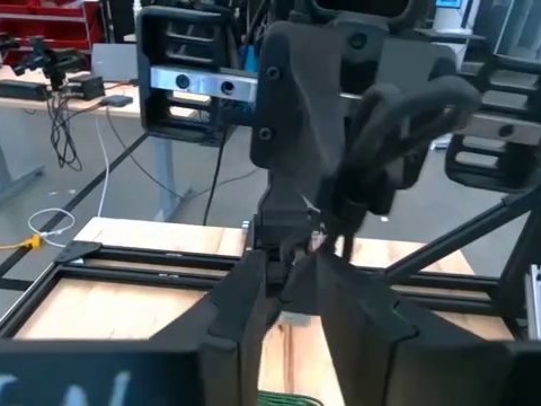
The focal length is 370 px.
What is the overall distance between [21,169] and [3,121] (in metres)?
1.208

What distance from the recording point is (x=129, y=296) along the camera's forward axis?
573 mm

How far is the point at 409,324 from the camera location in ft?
0.211

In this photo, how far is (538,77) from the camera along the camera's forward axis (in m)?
0.160

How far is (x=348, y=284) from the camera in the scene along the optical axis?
0.082 meters

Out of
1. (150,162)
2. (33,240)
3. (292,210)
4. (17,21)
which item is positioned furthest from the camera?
(17,21)

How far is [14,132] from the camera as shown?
10.747 feet

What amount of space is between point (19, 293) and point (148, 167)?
1314 millimetres

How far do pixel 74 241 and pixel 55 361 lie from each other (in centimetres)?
70.3

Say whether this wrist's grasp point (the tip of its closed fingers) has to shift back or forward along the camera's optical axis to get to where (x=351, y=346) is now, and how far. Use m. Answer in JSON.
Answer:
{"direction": "back", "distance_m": 0.030}

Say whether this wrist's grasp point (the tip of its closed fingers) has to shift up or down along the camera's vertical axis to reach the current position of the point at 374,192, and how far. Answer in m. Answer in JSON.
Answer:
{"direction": "up", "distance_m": 0.023}

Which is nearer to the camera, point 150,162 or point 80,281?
point 80,281

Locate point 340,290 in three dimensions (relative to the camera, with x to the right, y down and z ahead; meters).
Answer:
(0.016, 0.020, 0.084)

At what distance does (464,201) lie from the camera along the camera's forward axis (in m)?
2.533

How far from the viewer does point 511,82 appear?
0.526ft

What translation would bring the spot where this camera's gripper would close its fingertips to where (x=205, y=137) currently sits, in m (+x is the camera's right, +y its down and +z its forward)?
(-0.039, -0.052, 0.068)

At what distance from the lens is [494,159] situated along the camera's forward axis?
0.179 m

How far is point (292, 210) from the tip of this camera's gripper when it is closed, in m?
0.344

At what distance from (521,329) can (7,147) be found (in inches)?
143.97

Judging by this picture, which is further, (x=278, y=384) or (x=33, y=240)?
(x=33, y=240)

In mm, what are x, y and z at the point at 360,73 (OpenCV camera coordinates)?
(38, -55, 155)

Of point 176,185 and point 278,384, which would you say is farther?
point 176,185

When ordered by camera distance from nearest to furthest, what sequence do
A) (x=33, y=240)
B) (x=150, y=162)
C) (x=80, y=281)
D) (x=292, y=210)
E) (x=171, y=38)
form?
(x=171, y=38) → (x=292, y=210) → (x=80, y=281) → (x=33, y=240) → (x=150, y=162)

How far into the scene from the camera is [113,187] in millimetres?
2510

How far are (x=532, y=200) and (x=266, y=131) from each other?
47.2 centimetres

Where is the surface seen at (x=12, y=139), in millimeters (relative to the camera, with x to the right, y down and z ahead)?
(-2294, -567, 3155)

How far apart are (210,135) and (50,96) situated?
187.4cm
